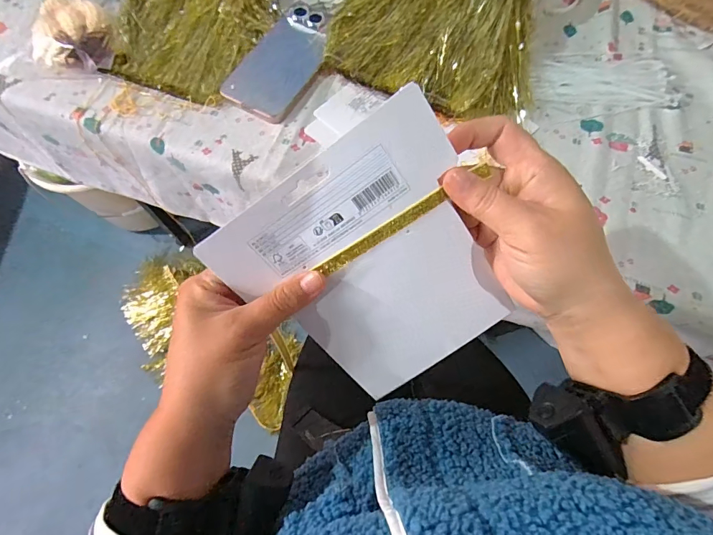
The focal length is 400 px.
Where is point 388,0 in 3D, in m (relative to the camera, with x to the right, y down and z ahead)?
(0.034, -0.281, 0.424)

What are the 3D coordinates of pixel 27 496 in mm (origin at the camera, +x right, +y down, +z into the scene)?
(-833, 581, 1022)

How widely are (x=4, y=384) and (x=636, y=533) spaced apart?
4.578 feet

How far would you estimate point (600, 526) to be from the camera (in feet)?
0.610

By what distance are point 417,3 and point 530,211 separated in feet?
1.019

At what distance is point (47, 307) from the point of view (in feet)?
3.658

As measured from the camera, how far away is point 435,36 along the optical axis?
0.397 meters

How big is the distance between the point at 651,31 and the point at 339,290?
49.4 cm

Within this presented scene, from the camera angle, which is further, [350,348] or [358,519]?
[350,348]

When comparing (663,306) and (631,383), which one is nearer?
(631,383)

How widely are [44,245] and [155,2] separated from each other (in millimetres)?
987

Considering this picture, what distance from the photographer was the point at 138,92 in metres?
0.426

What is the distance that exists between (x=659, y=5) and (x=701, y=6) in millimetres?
41

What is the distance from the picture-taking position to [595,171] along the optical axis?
1.277ft

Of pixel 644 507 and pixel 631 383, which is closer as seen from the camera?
pixel 644 507

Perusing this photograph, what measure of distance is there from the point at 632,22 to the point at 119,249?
1277mm

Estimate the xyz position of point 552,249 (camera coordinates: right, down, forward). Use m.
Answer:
(0.107, -0.010, 0.221)

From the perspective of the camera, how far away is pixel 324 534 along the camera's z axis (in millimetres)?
205

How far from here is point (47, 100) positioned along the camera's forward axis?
42.1 centimetres

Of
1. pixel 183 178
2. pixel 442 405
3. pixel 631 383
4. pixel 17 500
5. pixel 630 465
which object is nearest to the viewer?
pixel 631 383

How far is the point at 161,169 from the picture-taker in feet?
1.462

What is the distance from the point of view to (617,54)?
1.465 feet

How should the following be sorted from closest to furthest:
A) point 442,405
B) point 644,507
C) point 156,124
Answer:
point 644,507
point 442,405
point 156,124
